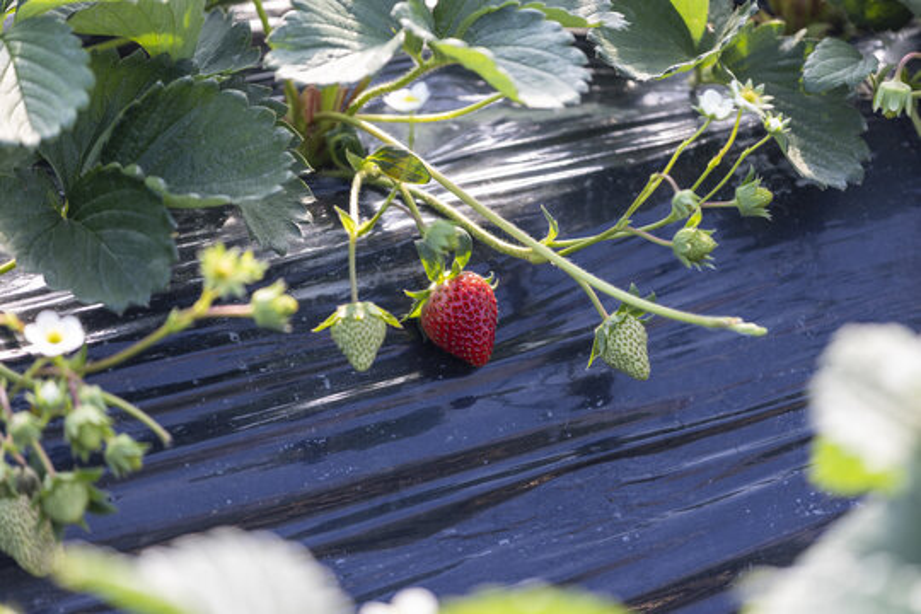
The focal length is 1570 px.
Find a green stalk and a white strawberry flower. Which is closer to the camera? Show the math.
Green stalk: at (556, 256), depth ≈ 63.4 cm
White strawberry flower: at (55, 335), depth ≈ 57.2 cm
Compare the depths: 57.2 < 63.4
Answer: white strawberry flower
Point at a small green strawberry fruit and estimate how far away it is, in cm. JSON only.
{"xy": [359, 331], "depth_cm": 61.7}
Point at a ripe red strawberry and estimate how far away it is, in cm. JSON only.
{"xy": [463, 318], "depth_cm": 63.8}
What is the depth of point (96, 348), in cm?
63.1
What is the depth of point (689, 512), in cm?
63.3
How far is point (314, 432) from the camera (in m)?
0.629
